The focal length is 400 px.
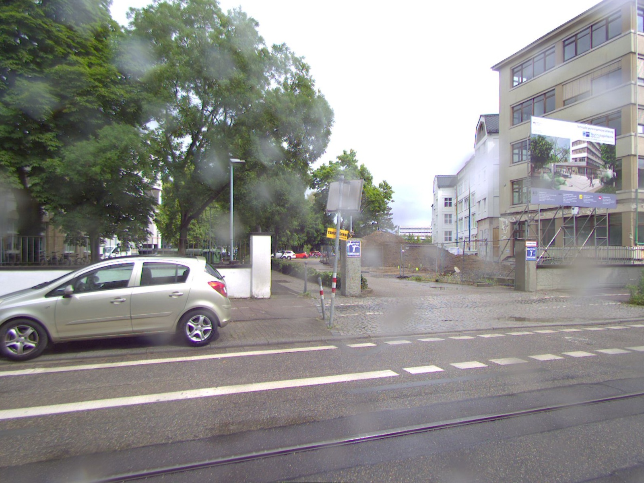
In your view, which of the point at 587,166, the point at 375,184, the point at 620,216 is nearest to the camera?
the point at 587,166

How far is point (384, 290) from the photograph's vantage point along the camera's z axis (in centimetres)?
1391

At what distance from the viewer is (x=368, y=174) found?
43473mm

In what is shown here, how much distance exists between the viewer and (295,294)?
12.3m

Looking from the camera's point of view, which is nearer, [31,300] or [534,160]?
[31,300]

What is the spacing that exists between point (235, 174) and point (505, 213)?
34.1 metres

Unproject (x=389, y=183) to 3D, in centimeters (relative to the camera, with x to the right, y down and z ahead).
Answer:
(725, -596, 4270)

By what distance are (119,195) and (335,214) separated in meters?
12.4

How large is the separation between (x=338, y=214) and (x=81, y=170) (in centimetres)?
1224

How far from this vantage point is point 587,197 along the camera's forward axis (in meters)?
17.6

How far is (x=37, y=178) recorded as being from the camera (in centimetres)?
1669

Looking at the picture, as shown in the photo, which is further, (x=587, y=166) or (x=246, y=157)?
(x=587, y=166)

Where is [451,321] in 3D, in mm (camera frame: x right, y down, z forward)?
(2894, 1730, 8947)

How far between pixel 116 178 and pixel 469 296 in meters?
14.3

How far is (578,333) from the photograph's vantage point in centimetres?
770

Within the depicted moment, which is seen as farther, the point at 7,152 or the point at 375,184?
the point at 375,184

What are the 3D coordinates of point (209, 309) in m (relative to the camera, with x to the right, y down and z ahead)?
(-1.90, 1.10, 6.62)

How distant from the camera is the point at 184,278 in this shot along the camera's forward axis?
6557 mm

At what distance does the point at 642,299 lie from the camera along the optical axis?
41.8 feet

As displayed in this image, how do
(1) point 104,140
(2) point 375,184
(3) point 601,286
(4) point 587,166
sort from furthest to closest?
(2) point 375,184 > (4) point 587,166 > (3) point 601,286 > (1) point 104,140

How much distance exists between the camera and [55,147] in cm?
1709

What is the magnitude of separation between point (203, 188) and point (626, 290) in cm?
1864

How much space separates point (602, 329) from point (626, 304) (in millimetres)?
5866
